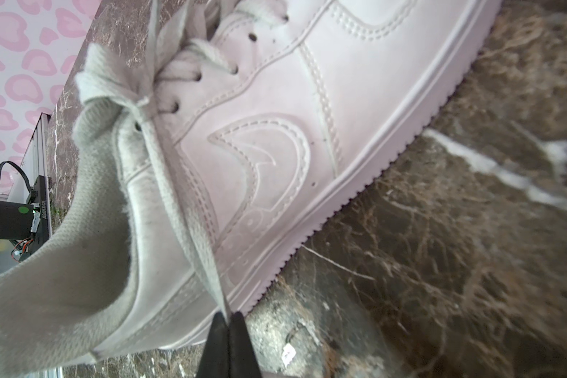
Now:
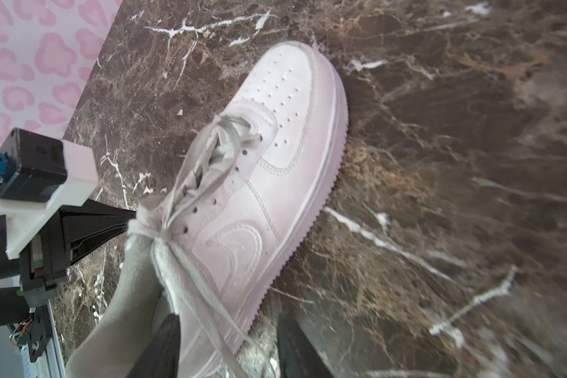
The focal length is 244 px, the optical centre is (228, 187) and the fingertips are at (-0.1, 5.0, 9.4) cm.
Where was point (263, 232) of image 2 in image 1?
[316, 143]
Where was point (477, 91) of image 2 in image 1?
out of view
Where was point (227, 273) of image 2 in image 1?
[239, 201]
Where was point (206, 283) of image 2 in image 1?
[195, 206]
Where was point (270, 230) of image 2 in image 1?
[327, 142]
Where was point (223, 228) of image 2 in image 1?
[243, 120]
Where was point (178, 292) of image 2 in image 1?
[148, 210]
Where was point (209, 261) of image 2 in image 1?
[209, 172]
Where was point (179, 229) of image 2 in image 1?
[164, 104]
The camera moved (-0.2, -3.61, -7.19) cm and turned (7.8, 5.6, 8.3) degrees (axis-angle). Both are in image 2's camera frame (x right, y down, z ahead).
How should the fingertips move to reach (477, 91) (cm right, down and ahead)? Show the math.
In image 1: out of view, so can't triangulate
Depth: about 15.4 cm
Right of the camera: about 15.8 cm
Down from the camera: about -5.7 cm
Offset = (right, down, depth) - fingertips = (15.8, -5.7, 15.4) - (-0.1, 5.0, 9.4) = (15.9, -10.7, 6.0) cm
Between the fingers? no
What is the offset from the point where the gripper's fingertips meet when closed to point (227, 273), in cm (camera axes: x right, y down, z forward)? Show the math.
In image 1: (239, 201)
Lens distortion: small, but non-square pixels can throw off triangulation
Depth: about 16.2 cm
Right of the camera: about 0.0 cm
Down from the camera: about 5.4 cm
Offset = (right, down, depth) - fingertips = (0.0, 5.4, 16.2) - (-0.1, 5.0, 9.4) = (0.1, 0.4, 6.8) cm
Between the fingers? no
